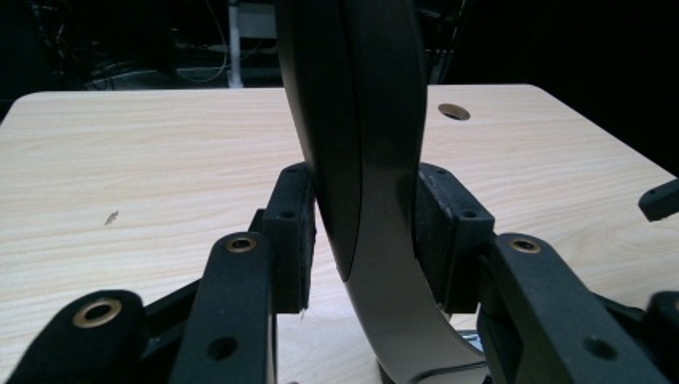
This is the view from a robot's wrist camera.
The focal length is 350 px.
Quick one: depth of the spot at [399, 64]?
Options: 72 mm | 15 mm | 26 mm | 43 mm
72 mm
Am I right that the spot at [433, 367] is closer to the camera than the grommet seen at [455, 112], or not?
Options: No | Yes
Yes
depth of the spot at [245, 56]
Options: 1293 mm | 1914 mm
1914 mm
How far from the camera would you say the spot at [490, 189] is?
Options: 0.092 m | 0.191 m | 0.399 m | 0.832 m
0.399 m
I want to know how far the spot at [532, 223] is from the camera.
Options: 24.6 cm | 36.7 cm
36.7 cm
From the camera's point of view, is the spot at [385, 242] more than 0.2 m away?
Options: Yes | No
No
